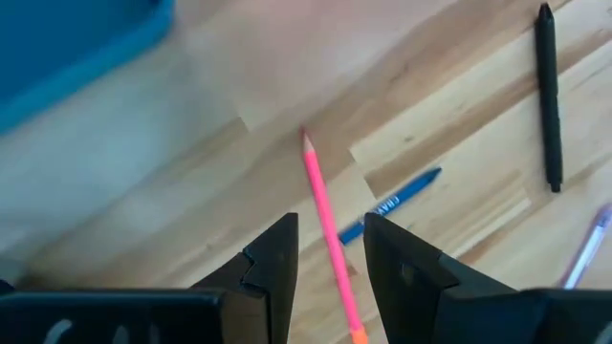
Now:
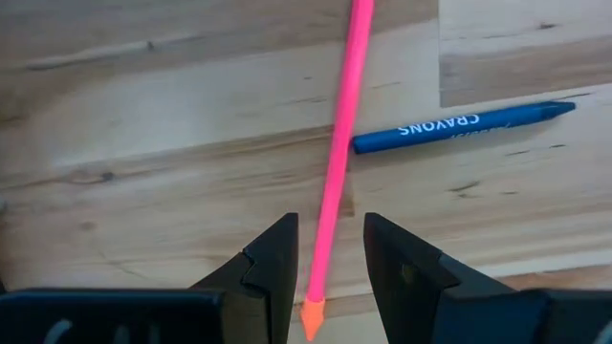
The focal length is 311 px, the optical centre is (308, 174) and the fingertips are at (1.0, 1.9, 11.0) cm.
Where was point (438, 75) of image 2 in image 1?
[367, 184]
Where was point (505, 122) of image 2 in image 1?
[410, 194]
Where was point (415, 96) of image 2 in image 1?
[359, 200]
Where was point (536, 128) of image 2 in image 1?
[428, 187]
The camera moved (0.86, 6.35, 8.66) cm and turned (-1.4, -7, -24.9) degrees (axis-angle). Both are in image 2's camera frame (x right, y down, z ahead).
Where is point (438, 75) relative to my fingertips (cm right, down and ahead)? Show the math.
Match in image 1: (367, 184)
Lens distortion: small
Without the rotation = (367, 184) rotated by (1.4, 7, 24.9) degrees = (398, 210)
Parallax in y = 210 - 75 = 135 px
Pixels from centre = 210 - 174 = 36 px
Depth = (focal length · move down - pixels from centre · move ahead) / parallax = (311 · 6.35 - 36 · 8.66) / 135 = (1974.85 - 311.76) / 135 = 1663.09 / 135 = 12.3 cm
Right of the camera = (x - centre x) · depth / focal length = (438 - 308) · 12.3 / 311 = 5.1 cm
Down from the camera = (y - centre y) · depth / focal length = (75 - 174) · 12.3 / 311 = -3.9 cm
From the fingertips = (right, down, depth) - fingertips = (5.1, -3.9, 12.3) - (1.0, 1.9, 11.0) = (4.1, -5.8, 1.3) cm
Is that point where the fingertips would close? no
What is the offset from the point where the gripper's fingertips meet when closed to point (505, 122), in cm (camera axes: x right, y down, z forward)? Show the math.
Match in image 1: (410, 194)
Lens distortion: small
Without the rotation = (410, 194) rotated by (1.4, 7, 24.9) degrees = (435, 239)
Parallax in y = 239 - 122 = 117 px
Pixels from centre = 239 - 174 = 65 px
Depth = (focal length · move down - pixels from centre · move ahead) / parallax = (311 · 6.35 - 65 · 8.66) / 117 = (1974.85 - 562.9) / 117 = 1411.95 / 117 = 12.1 cm
Right of the camera ≈ 7.8 cm
Down from the camera ≈ -2.1 cm
From the fingertips = (right, down, depth) - fingertips = (7.8, -2.1, 12.1) - (1.0, 1.9, 11.0) = (6.8, -4.0, 1.1) cm
Is that point where the fingertips would close? no
